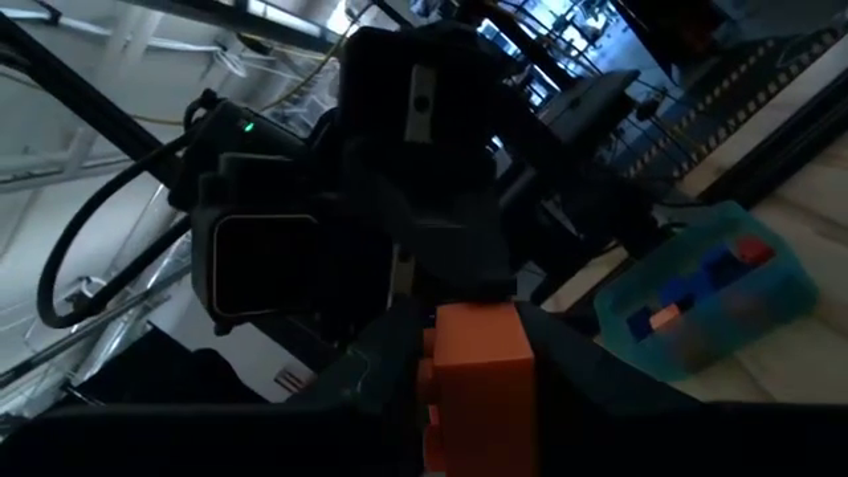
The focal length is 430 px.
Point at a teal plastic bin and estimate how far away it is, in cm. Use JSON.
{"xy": [773, 296], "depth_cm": 37.5}
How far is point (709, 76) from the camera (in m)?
3.027
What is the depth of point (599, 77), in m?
1.018
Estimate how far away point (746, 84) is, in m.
2.509
